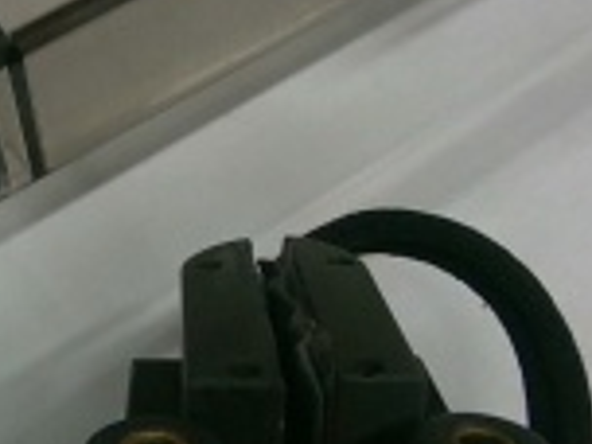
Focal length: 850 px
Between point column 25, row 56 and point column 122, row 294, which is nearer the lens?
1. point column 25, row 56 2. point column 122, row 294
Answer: 1
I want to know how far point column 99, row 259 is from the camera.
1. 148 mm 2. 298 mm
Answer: 1
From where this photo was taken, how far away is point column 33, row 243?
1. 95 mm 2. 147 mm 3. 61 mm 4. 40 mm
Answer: 2
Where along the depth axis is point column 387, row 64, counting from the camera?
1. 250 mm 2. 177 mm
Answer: 2
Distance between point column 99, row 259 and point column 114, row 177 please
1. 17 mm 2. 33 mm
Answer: 1
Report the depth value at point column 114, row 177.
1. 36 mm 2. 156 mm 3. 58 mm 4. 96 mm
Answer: 2
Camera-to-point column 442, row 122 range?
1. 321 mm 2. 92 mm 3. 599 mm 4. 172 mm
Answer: 4
